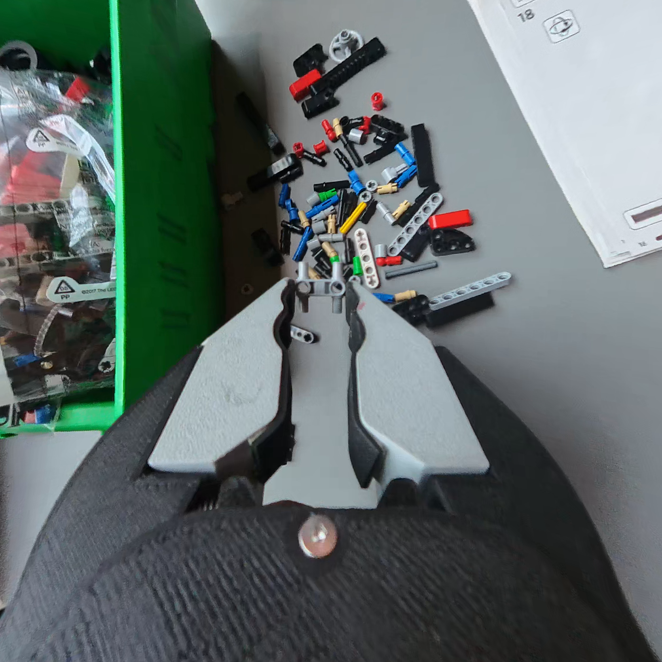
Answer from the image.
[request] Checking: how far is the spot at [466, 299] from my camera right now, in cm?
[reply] Its depth is about 18.6 centimeters.
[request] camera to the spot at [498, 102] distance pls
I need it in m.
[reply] Depth: 0.191 meters.
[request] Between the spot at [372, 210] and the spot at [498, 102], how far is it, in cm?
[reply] I get 9.9 centimeters.
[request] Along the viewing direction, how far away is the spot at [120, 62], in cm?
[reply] Roughly 12.4 centimeters from the viewpoint.
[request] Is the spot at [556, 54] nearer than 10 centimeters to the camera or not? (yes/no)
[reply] No.
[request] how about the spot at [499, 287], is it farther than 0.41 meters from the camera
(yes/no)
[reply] No.
